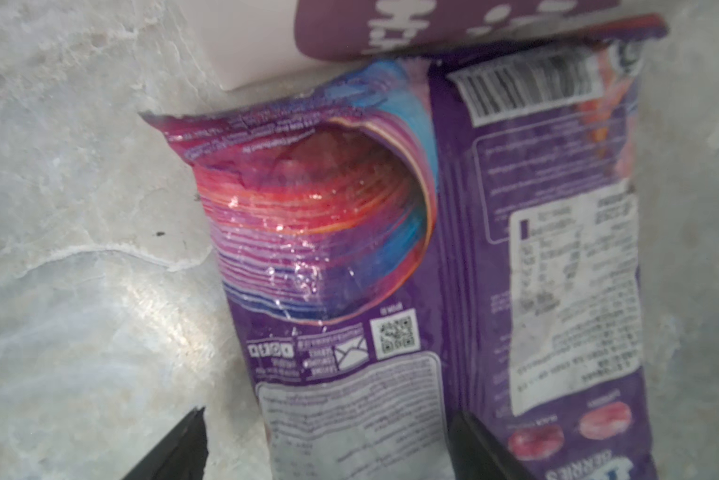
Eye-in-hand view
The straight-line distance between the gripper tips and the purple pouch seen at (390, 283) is 46 millimeters.
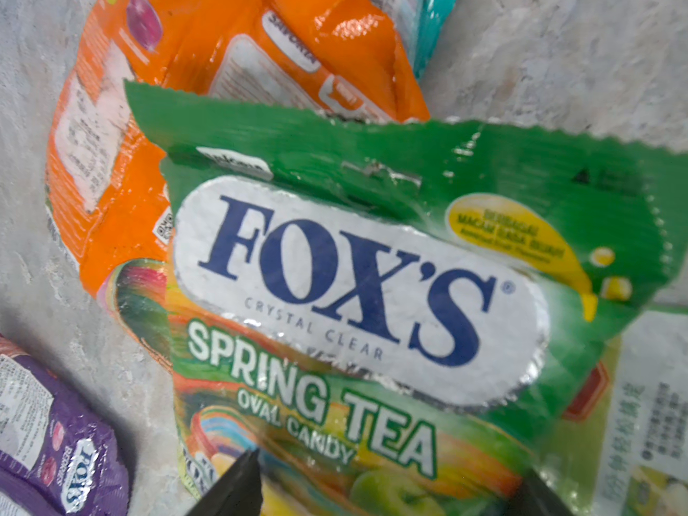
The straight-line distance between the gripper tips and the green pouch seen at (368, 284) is 51 millimeters.
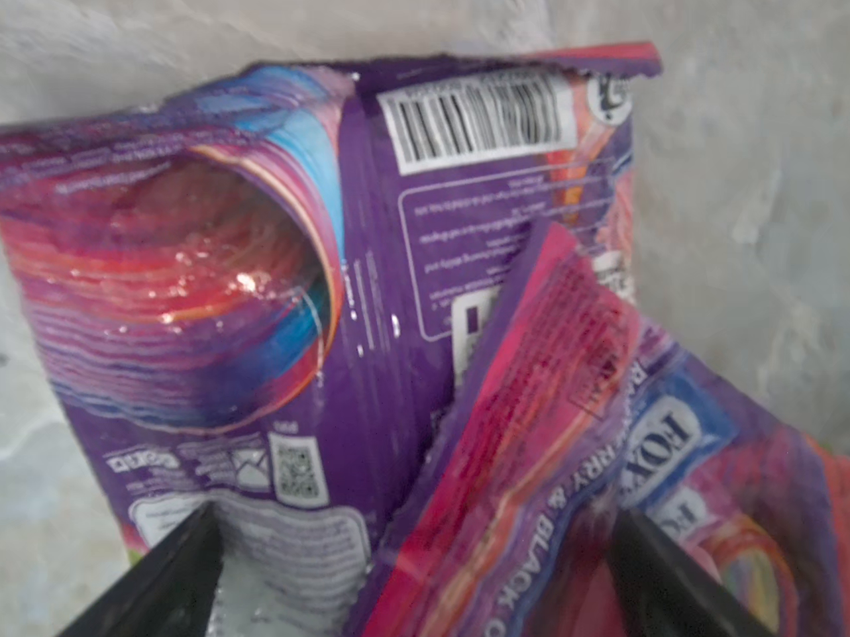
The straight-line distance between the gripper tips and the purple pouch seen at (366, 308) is 50 millimeters.
